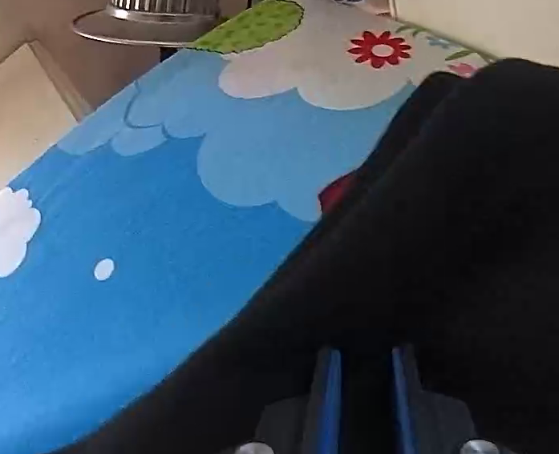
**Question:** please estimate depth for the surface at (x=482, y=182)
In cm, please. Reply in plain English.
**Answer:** The photo places the surface at (x=482, y=182) at a depth of 11.8 cm.

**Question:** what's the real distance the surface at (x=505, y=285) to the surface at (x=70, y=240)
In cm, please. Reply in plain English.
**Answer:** The surface at (x=70, y=240) lies at a distance from the surface at (x=505, y=285) of about 22.4 cm.

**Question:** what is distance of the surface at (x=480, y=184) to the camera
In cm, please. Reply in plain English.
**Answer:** The distance from the camera to the surface at (x=480, y=184) is 11.8 cm.

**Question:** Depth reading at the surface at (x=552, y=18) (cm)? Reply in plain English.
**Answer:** From where the picture was taken, the surface at (x=552, y=18) is about 21.7 cm away.

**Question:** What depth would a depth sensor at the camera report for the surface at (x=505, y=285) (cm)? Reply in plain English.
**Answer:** From where the picture was taken, the surface at (x=505, y=285) is about 10.9 cm away.

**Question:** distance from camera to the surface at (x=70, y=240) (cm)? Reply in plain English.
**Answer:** The surface at (x=70, y=240) lies at roughly 25.6 cm from the camera.

